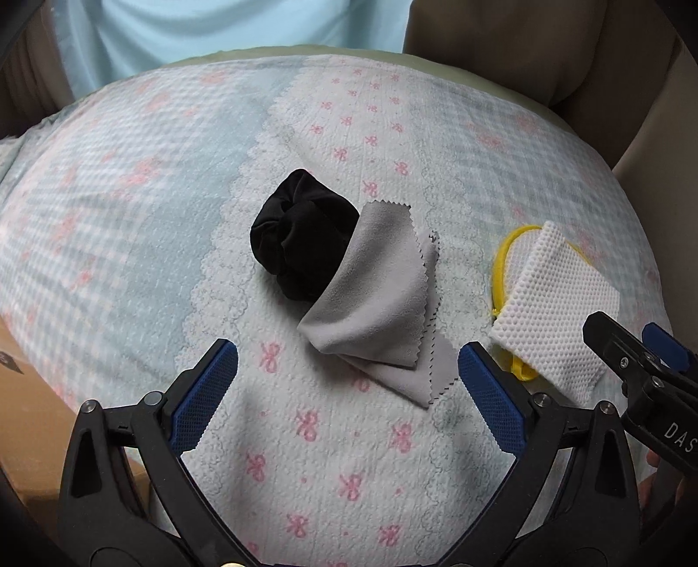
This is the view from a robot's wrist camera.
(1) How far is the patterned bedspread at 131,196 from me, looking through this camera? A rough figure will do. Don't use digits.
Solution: Seventeen centimetres
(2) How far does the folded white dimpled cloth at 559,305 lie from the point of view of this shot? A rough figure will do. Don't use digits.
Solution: Thirteen centimetres
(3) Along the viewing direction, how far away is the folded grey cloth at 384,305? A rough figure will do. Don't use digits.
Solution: Twelve centimetres
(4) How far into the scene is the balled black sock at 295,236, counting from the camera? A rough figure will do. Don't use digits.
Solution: Twelve centimetres
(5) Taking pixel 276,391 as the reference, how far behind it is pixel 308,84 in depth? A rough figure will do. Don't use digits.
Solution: Fourteen centimetres
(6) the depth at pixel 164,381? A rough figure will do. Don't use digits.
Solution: Twelve centimetres
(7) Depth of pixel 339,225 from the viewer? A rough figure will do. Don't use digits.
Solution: Thirteen centimetres
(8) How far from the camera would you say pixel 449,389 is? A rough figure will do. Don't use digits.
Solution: Thirteen centimetres
